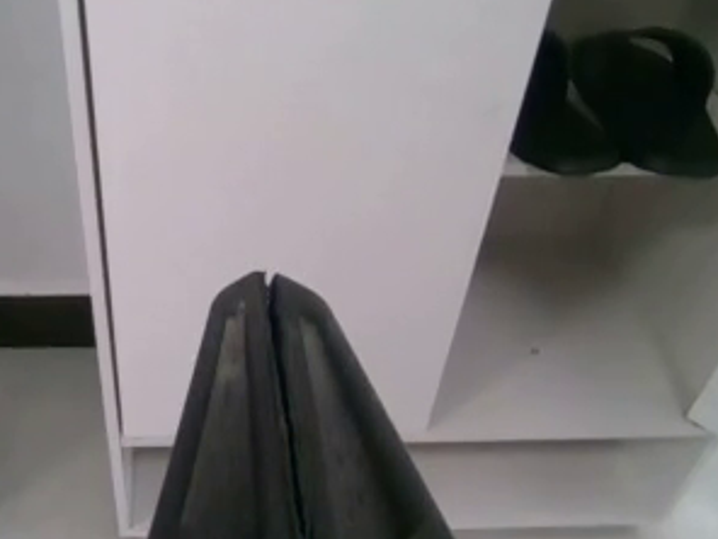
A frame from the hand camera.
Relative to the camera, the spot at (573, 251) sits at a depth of 89 cm.
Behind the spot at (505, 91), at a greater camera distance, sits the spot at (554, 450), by 26 cm.
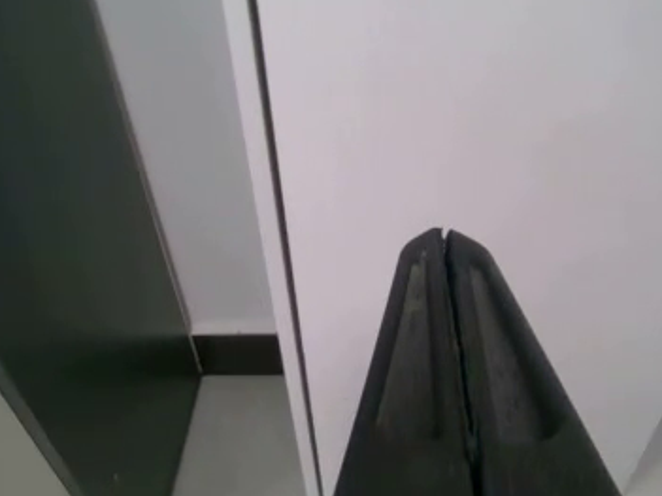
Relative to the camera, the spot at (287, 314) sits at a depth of 36 cm.
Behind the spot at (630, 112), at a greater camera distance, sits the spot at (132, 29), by 29 cm.
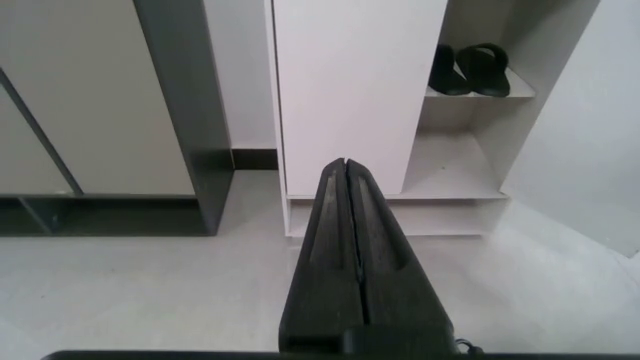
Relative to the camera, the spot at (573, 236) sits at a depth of 83 cm.
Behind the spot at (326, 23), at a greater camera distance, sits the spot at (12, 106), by 8 cm.
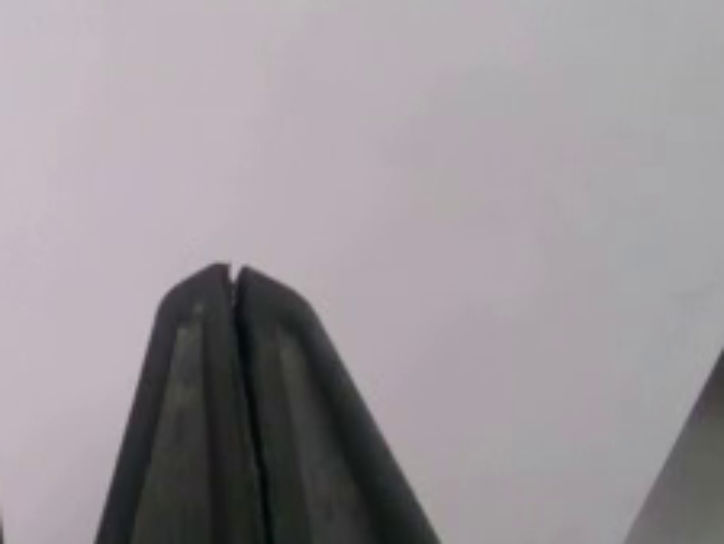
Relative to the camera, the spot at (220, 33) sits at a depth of 27 cm.
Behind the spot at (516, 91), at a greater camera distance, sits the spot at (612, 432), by 10 cm.
